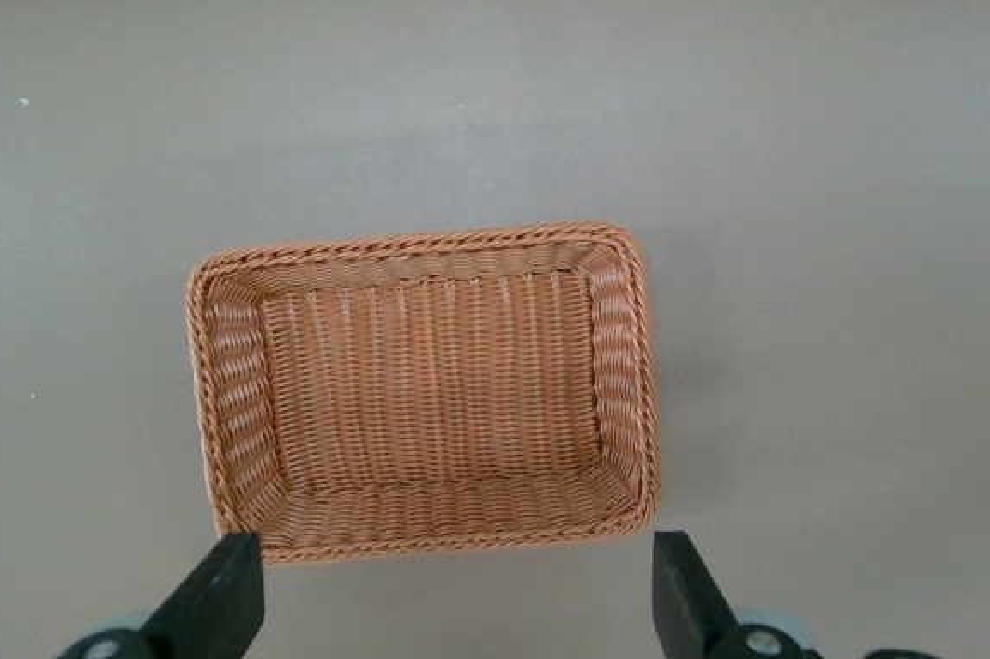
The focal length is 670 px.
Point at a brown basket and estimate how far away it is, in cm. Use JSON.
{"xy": [421, 392], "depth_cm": 55.7}
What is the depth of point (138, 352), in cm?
55.4
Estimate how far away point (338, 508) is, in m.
0.55
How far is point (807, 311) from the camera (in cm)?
56.0
